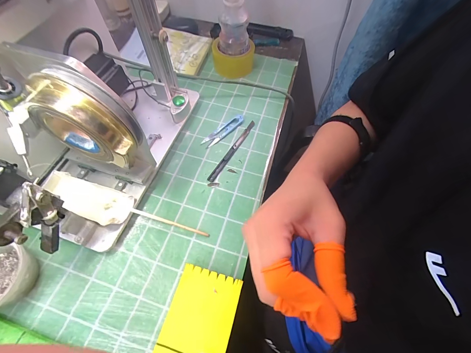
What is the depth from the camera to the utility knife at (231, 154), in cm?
41.9
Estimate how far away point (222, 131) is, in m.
0.43
